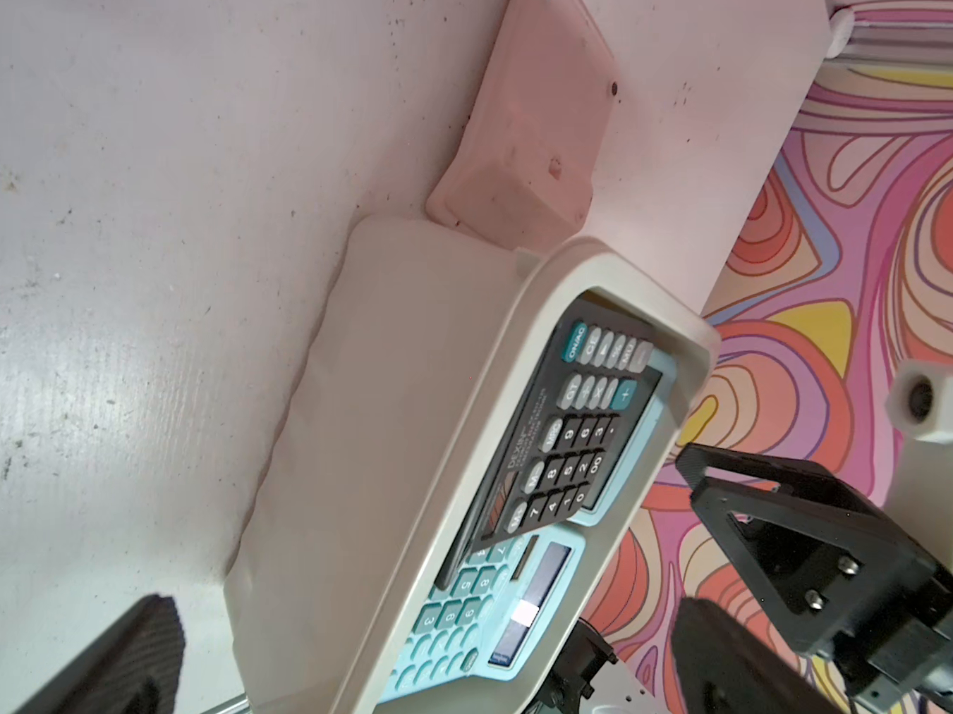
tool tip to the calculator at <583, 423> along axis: 140 mm
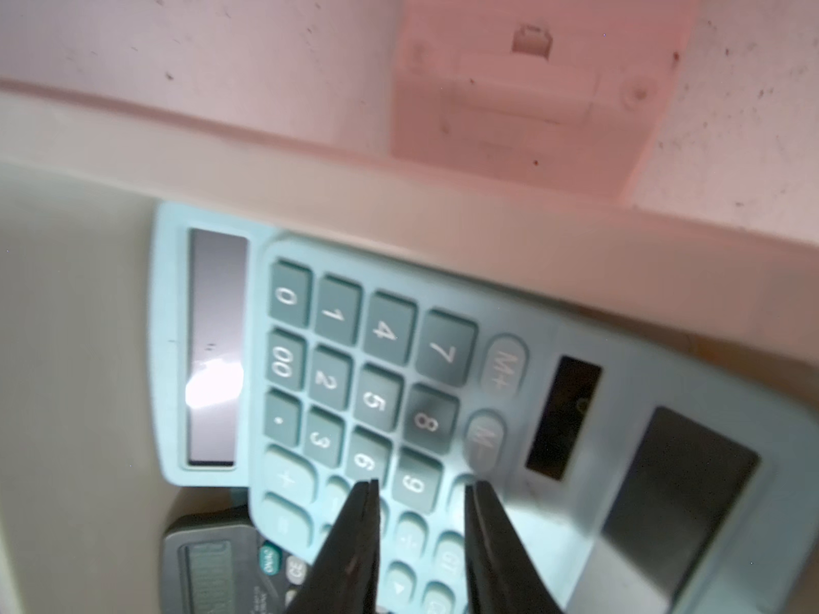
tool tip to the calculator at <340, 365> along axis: 24 mm
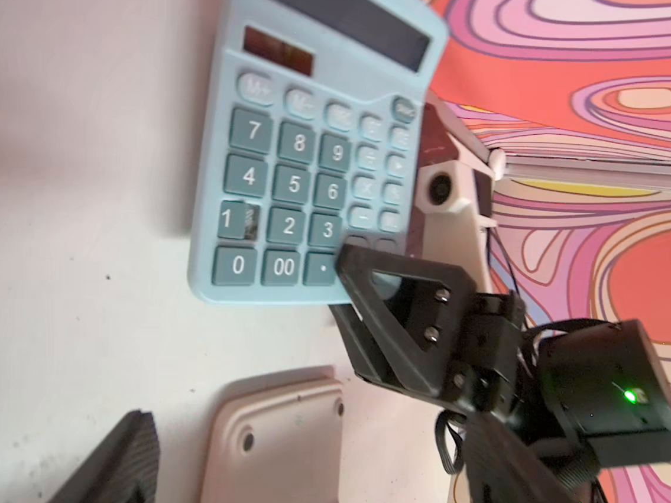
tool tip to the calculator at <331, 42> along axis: 131 mm
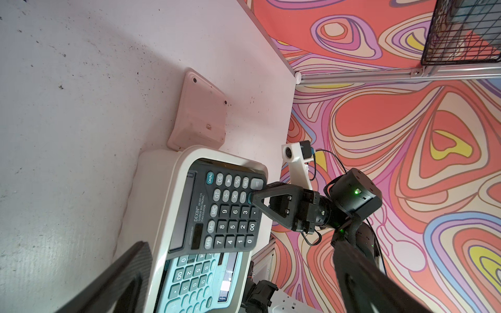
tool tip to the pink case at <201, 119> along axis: 270 mm
